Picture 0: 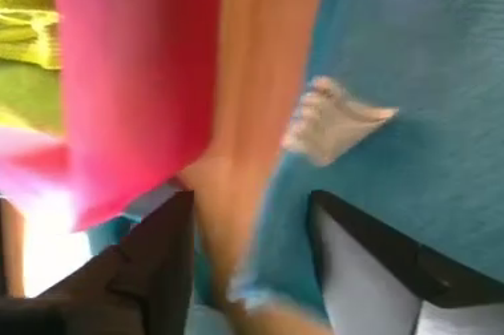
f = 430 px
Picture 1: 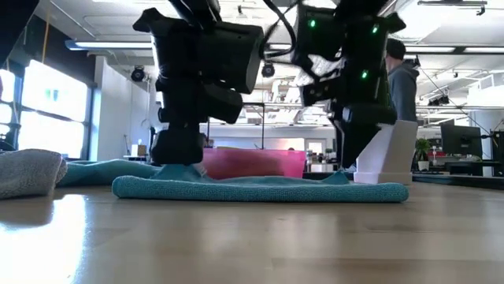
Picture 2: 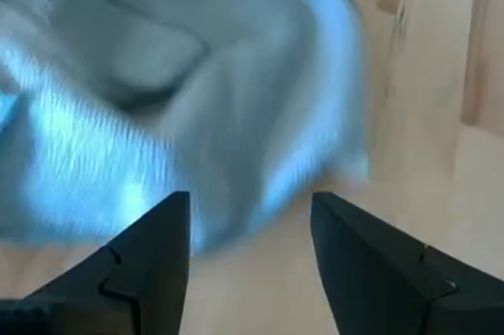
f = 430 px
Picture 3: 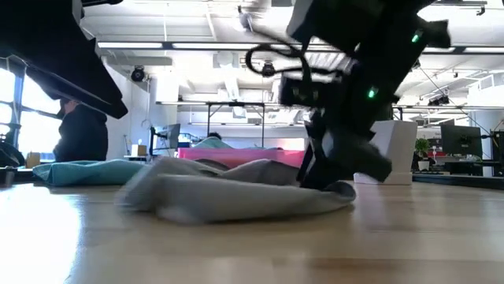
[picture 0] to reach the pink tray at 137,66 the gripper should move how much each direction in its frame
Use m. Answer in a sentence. To bring the fingertips to the pink tray at 137,66, the gripper must move 0.036m left, 0.030m up and 0.038m forward.
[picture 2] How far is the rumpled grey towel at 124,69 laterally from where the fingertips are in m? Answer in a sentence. The lateral offset of the rumpled grey towel at 124,69 from the gripper fingertips is 0.055m left.
